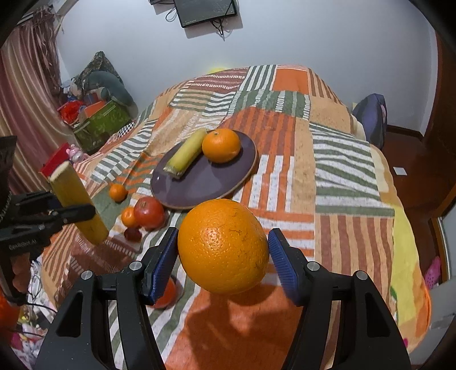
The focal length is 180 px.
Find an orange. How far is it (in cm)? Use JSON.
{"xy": [221, 145], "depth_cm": 27.0}
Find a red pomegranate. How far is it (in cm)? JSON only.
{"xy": [149, 212], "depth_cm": 22.3}
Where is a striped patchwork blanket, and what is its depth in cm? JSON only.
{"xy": [328, 176], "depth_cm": 22.2}
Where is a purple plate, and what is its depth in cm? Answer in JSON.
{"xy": [199, 182], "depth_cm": 28.3}
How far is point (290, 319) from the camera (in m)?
0.12
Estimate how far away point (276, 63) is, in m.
0.98
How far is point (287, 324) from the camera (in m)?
0.12
